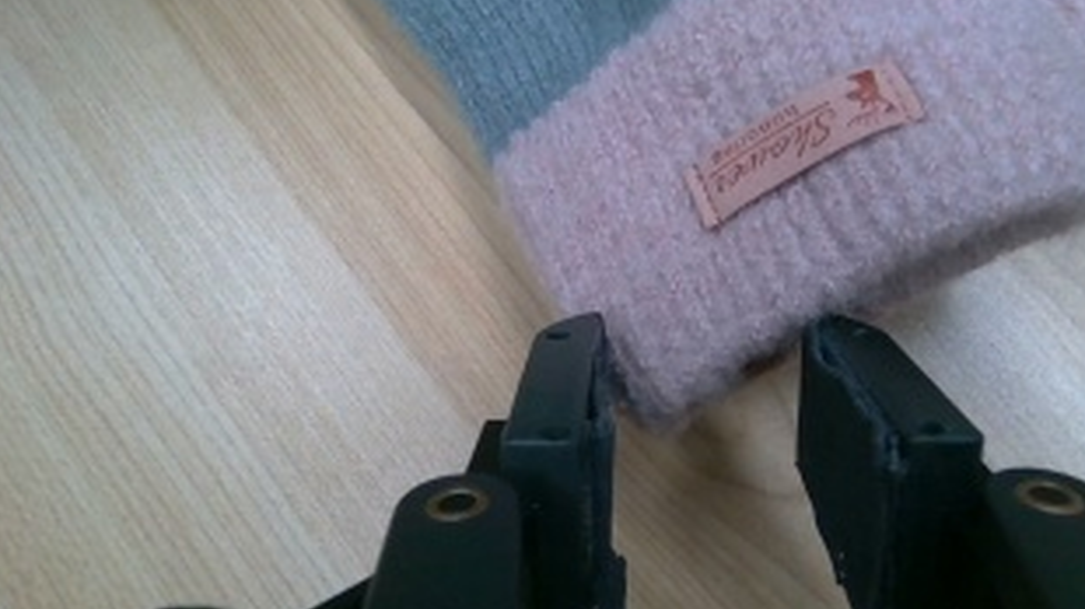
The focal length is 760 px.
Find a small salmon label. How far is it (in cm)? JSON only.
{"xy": [806, 145], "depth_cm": 10.3}
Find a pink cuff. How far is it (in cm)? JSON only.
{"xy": [810, 201], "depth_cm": 10.3}
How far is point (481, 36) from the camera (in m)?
0.128
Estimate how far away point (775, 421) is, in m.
0.126
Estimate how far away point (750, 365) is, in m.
0.105
